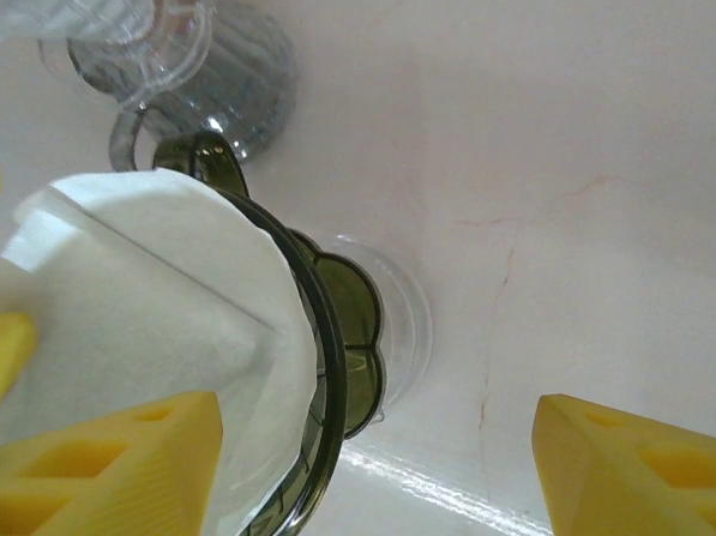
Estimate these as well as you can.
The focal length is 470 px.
1. Which side of the dripper at pixel (334, 356), left or right in the image, would need padding to protect it from a sideways knock against the filter at pixel (145, 308)?
Left.
2. Which horizontal direction in the camera image points from the filter at pixel (145, 308) toward the dripper at pixel (334, 356): left or right?
Right.
